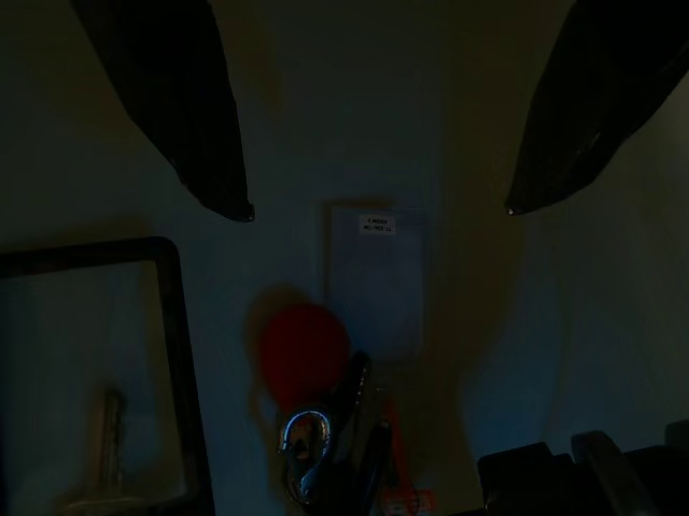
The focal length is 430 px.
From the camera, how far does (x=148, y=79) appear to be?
6.5 centimetres

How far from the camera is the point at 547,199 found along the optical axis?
0.092 metres

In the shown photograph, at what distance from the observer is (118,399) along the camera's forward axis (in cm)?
17.3

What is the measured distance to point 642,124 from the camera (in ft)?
0.251

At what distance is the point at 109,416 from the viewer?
170 millimetres

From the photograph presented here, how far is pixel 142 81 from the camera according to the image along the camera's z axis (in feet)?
0.214
